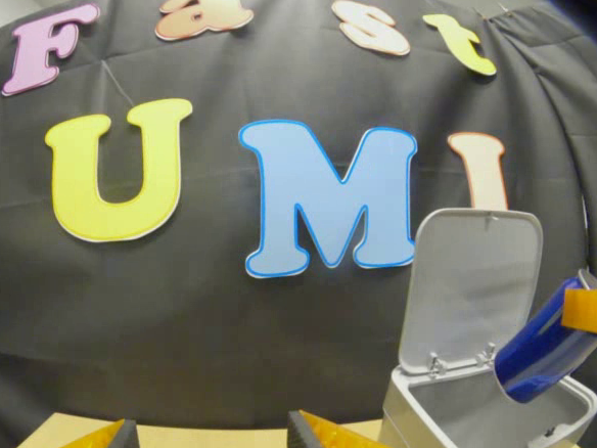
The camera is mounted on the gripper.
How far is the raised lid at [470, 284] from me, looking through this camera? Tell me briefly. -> Looks like 381 mm.
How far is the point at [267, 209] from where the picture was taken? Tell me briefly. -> Around 651 mm.
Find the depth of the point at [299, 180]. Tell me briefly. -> About 670 mm from the camera.
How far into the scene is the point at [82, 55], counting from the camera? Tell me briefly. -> 626 mm, roughly.
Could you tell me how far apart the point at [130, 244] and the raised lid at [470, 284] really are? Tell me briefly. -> Around 606 mm, point to point.
